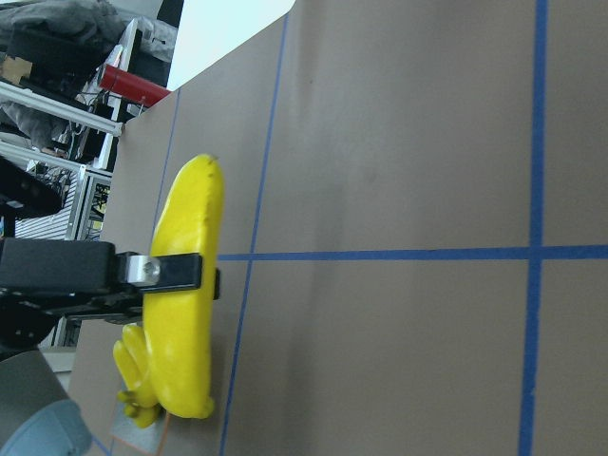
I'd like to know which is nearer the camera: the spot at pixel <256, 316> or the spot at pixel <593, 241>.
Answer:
spot at pixel <593, 241>
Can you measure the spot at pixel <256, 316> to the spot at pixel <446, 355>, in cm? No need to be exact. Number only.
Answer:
30
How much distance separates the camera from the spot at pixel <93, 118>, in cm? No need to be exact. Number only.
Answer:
126
